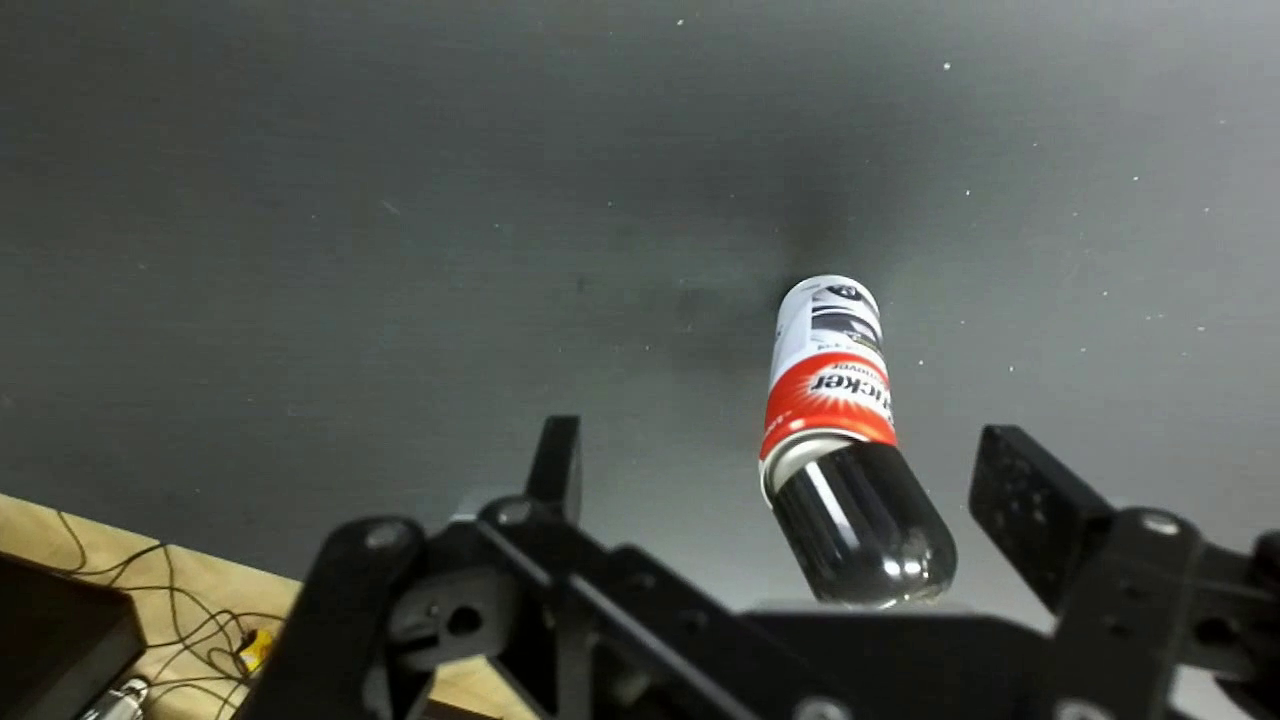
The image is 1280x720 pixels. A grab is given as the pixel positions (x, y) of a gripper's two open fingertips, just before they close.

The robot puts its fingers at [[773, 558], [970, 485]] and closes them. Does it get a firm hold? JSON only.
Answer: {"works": true}

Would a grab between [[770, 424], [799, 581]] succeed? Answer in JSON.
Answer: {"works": false, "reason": "slips"}

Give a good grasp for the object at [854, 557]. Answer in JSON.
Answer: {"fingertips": [[784, 570], [910, 440]]}

